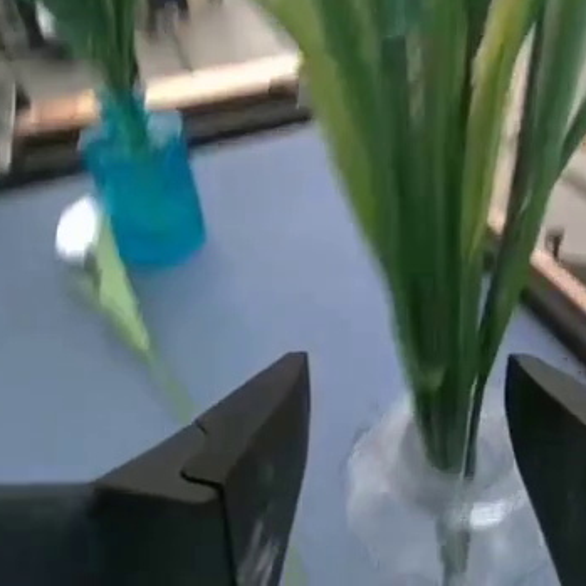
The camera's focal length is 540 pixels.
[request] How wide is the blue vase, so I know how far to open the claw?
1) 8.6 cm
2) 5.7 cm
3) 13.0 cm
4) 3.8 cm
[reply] 2
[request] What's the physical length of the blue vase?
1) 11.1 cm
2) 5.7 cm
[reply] 1
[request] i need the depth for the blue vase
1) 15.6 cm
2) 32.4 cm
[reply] 2
